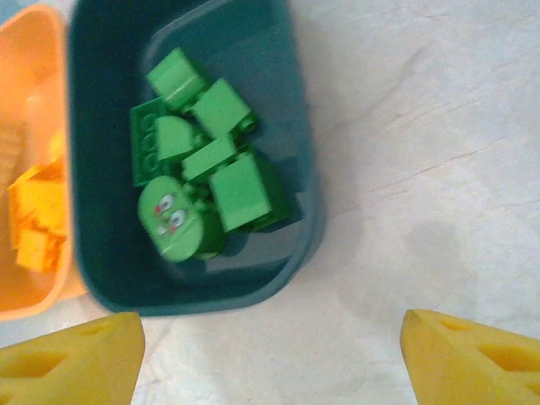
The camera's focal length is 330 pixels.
the green tub at 93,253 distance to camera ... 21.6 cm
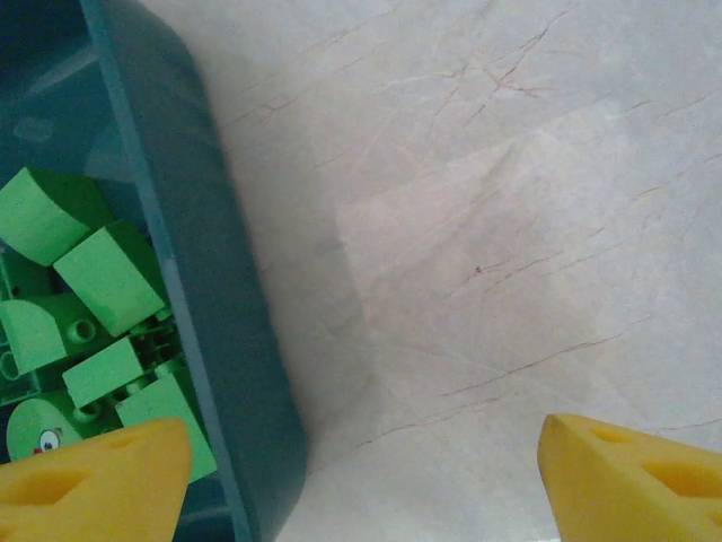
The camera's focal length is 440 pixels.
the tub wall at 214,328 distance to camera ... 12.8 cm
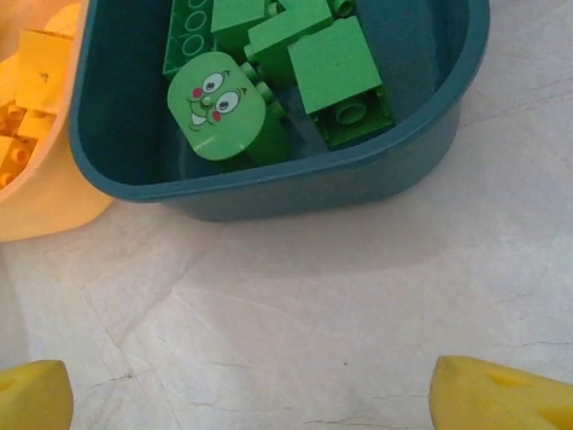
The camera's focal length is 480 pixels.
the point at 292,391 distance to camera ... 19.2 cm
